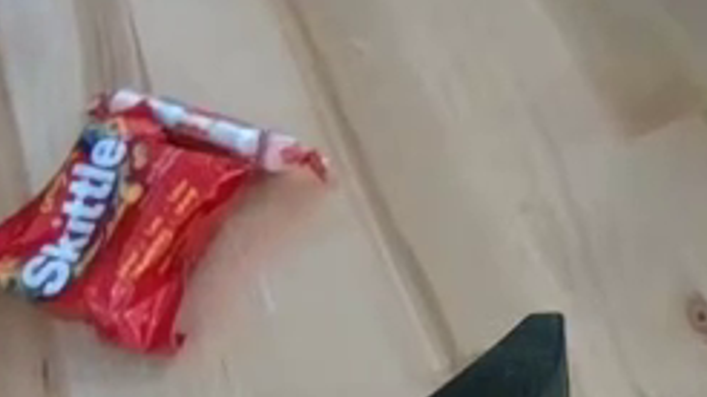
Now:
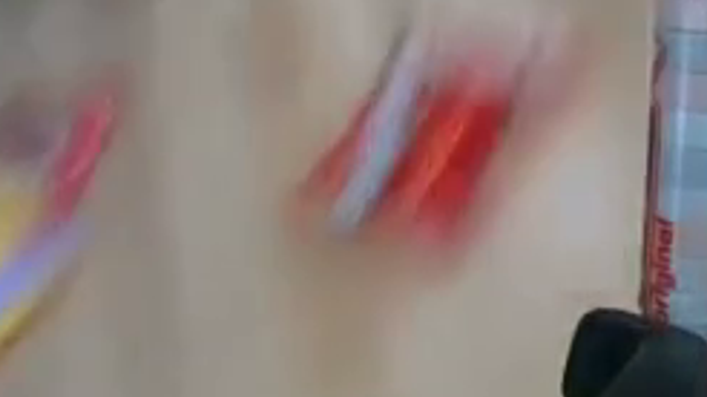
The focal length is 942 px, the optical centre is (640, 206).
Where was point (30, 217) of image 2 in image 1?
out of view
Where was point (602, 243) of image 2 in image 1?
[355, 350]
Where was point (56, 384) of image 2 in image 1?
out of view
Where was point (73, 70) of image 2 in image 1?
out of view
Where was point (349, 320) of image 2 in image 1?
out of view
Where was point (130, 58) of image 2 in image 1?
out of view
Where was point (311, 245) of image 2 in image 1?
out of view
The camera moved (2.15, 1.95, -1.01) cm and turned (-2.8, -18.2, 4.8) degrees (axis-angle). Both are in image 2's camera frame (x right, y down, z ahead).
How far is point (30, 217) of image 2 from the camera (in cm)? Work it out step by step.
Same point in image 1: out of view, so can't triangulate
Depth by eye ≈ 38.5 cm
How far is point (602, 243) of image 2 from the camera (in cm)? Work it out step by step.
Same point in image 1: (355, 350)
Lens distortion: small
With the camera's turn undone = (355, 350) rotated by (2.8, 18.2, -4.8) degrees = (673, 308)
Shift in x = 673 − 602 = 71 px
Pixels from centre = 673 − 640 = 33 px
Depth = (focal length × move right − pixels from centre × move ahead) ÷ shift = (942 × 2.15 − 33 × (-1.01)) ÷ 71 = (2025.3 − (-33.33)) ÷ 71 = 2058.63 ÷ 71 = 29.0 cm
